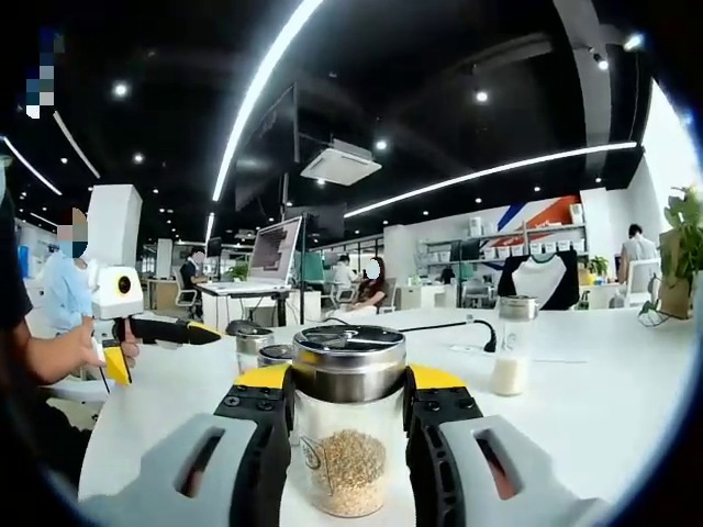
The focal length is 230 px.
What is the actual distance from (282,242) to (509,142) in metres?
3.71

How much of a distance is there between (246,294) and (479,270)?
5057 mm

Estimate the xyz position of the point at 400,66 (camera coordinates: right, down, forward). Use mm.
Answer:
(523, -2018, 1698)

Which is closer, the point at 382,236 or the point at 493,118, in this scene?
the point at 493,118

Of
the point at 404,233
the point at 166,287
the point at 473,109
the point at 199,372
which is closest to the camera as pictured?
the point at 199,372

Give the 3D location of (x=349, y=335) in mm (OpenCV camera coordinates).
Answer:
(0, 34, 106)

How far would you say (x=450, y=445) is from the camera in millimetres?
44

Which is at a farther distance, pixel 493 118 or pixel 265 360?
pixel 493 118

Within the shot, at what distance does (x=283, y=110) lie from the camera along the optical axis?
667mm

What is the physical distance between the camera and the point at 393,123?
2703 millimetres

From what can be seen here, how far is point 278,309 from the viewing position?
2.886 feet

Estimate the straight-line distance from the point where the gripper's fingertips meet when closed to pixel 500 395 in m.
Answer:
0.22

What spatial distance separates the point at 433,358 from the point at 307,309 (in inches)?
74.48

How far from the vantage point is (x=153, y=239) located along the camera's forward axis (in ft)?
17.44

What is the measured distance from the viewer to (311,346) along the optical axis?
90mm

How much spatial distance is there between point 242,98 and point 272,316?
8.447 ft

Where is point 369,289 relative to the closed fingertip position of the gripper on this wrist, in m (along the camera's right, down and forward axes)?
(0.213, 0.240, 2.438)

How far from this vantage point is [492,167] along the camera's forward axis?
116.77 inches

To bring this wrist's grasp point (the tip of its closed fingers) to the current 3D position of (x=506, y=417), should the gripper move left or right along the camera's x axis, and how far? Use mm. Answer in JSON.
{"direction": "right", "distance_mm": 150}

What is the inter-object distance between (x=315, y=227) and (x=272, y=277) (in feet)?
4.39

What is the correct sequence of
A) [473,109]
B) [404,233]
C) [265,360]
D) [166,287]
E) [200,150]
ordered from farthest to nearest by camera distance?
[404,233] → [166,287] → [200,150] → [473,109] → [265,360]

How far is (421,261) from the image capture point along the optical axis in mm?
5428

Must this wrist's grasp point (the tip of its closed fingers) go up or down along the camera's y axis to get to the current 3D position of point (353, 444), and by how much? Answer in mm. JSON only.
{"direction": "down", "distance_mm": 25}

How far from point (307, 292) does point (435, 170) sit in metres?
3.26

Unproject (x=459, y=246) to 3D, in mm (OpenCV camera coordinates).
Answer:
(1839, -271, 3562)

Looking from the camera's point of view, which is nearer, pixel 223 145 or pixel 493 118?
pixel 493 118

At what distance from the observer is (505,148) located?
2795mm
